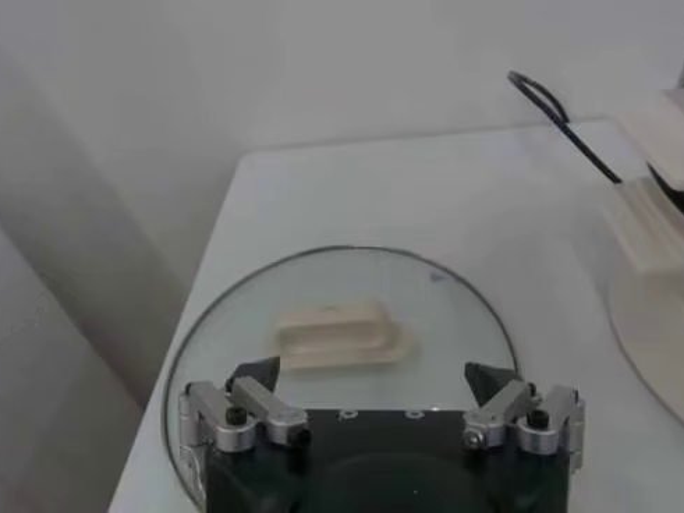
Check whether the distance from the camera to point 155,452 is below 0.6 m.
Yes
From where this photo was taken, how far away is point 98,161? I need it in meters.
0.638
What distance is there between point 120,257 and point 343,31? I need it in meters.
0.500
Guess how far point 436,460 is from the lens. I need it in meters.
0.143
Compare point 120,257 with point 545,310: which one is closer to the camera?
point 545,310
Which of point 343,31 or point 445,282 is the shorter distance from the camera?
point 445,282
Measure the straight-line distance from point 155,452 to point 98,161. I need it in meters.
0.457
